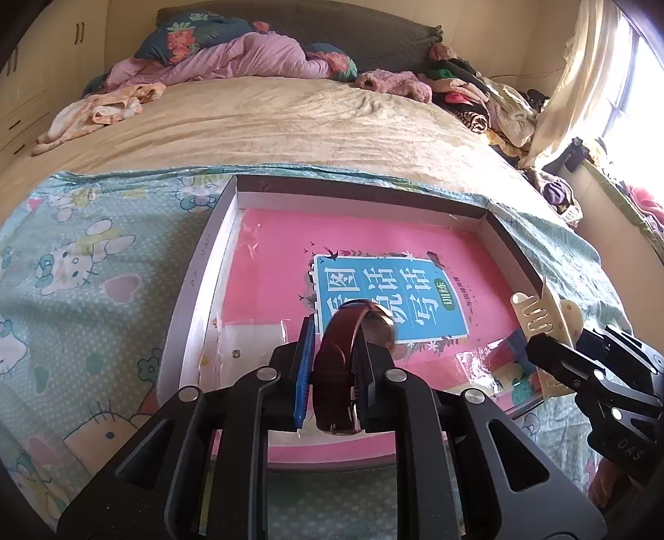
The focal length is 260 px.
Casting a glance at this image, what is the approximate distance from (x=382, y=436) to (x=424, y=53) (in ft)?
6.957

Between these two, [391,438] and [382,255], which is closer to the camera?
[391,438]

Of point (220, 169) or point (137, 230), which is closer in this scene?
point (137, 230)

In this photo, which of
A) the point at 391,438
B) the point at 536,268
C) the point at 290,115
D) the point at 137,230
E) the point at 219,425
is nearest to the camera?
the point at 219,425

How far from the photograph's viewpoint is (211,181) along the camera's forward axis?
0.862 ft

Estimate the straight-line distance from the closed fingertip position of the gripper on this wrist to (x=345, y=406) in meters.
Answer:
0.048

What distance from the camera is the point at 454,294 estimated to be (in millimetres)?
207

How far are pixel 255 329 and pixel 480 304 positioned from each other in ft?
0.632

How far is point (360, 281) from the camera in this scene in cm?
20.0

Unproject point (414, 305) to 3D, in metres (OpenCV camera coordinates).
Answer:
(0.065, 0.032, 0.192)

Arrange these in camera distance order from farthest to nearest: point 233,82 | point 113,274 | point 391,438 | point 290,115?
point 233,82 > point 290,115 > point 113,274 > point 391,438

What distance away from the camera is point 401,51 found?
129.6 centimetres

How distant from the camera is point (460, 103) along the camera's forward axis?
116.6 cm

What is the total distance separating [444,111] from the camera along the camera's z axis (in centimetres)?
102.2

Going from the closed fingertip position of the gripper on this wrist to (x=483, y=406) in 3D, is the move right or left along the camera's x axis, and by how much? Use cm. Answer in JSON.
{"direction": "right", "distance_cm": 4.4}

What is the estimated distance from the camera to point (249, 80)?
867 millimetres

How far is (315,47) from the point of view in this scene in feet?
3.246

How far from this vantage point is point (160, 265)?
0.562 feet

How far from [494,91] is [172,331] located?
2044mm

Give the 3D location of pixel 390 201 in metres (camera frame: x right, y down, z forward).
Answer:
(0.062, -0.067, 0.261)

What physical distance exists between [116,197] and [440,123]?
1.029 m

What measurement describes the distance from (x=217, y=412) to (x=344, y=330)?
61 millimetres

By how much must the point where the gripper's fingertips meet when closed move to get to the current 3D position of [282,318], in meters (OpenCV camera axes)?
(-0.033, 0.001, 0.036)

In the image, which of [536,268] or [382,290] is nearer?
[382,290]

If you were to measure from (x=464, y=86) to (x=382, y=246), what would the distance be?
1567 mm

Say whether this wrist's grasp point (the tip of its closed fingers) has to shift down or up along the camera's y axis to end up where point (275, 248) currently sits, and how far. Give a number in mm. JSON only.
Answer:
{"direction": "up", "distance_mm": 48}

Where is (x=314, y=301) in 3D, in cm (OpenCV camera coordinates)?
(-1.2, 2.6, 18.1)
